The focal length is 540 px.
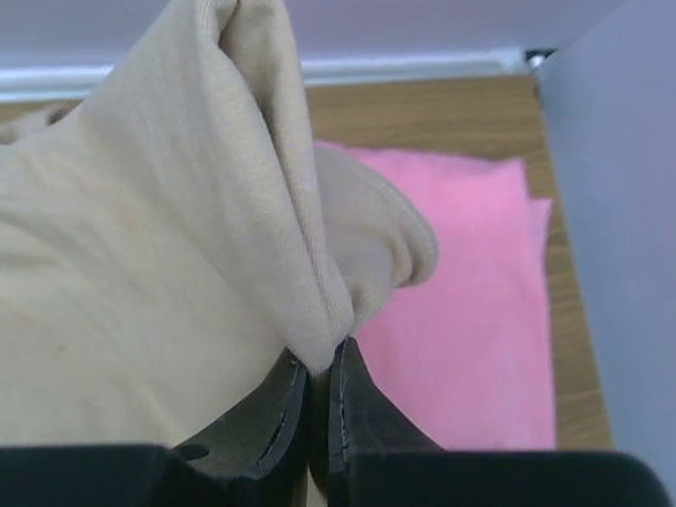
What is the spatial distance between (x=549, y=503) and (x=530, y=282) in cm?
34.0

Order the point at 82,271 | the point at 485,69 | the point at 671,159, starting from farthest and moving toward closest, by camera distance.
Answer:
the point at 485,69 → the point at 671,159 → the point at 82,271

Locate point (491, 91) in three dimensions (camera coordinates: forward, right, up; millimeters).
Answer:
(405, 116, 122)

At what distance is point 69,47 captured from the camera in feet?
1.026

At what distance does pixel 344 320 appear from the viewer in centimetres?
13.4

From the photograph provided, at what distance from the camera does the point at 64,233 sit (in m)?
0.247

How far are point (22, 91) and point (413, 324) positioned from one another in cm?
26.2

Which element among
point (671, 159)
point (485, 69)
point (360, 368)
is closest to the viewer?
point (360, 368)

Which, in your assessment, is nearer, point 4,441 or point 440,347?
point 4,441

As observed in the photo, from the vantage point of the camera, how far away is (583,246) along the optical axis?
0.421 meters

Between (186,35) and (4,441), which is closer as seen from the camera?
(186,35)

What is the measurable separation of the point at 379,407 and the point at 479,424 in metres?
0.253

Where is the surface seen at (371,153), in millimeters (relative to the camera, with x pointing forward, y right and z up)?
(347, 22, 64)

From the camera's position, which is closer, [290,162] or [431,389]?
[290,162]

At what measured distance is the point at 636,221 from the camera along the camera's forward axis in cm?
37.5

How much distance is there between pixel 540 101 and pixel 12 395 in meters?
0.401

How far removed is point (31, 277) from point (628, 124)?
384 millimetres

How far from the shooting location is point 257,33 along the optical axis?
0.451 feet

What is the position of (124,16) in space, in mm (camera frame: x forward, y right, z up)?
(297, -116, 129)

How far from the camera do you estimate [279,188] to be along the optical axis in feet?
0.440

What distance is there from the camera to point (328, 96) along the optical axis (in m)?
0.365

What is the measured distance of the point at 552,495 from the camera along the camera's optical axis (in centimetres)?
3.1

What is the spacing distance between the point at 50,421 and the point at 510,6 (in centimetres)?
37.1
